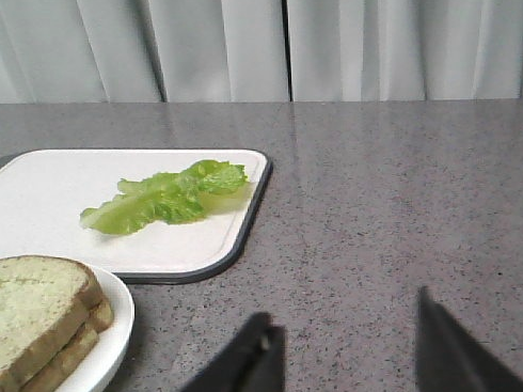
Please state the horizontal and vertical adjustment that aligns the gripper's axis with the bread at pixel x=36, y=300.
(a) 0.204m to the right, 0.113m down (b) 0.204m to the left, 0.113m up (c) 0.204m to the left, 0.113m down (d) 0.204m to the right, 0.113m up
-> c
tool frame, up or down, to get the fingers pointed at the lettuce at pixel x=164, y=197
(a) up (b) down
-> b
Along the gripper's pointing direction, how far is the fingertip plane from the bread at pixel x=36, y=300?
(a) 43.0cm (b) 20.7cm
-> b
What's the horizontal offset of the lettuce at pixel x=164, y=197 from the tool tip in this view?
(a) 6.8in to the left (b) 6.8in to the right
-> a
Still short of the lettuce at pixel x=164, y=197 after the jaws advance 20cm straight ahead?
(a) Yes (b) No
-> a
